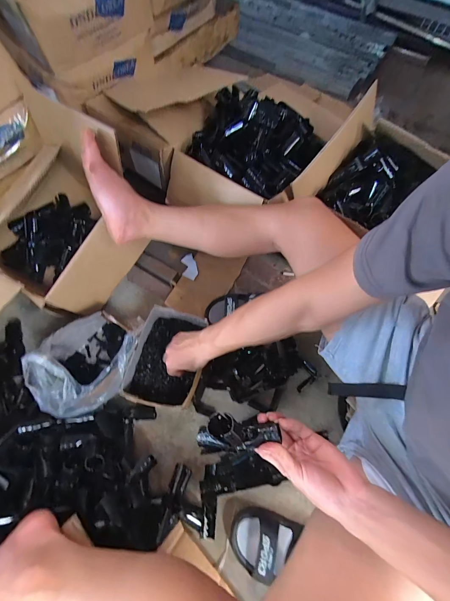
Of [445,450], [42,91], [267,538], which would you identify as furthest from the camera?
[42,91]

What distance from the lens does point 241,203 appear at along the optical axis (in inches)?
24.30

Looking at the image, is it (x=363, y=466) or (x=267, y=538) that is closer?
(x=363, y=466)

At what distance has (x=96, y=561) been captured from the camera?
0.401 m

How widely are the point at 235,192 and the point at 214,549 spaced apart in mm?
757

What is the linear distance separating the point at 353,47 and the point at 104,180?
1362 millimetres

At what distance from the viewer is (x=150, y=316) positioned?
2.034ft

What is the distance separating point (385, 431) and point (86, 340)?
67.5 cm

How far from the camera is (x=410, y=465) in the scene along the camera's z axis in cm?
37.6

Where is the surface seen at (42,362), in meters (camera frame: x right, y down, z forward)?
(-0.373, 0.126, 0.546)

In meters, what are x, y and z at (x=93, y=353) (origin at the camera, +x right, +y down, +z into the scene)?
(-0.336, 0.136, 0.683)

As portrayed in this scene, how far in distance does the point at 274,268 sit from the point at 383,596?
66.6cm

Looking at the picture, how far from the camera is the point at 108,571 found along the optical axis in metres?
0.388

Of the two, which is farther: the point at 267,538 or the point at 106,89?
the point at 106,89

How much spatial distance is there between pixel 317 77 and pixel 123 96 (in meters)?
0.919

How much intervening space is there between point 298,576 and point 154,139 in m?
0.880

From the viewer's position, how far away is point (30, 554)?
398 mm

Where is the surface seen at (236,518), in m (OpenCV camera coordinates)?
(0.023, 0.439, 0.539)

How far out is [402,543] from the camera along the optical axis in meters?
0.297

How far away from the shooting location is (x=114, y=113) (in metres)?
0.694

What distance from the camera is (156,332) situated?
0.658m

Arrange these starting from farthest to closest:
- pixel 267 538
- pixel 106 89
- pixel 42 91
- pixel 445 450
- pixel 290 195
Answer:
pixel 106 89, pixel 42 91, pixel 290 195, pixel 267 538, pixel 445 450

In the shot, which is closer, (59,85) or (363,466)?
(363,466)
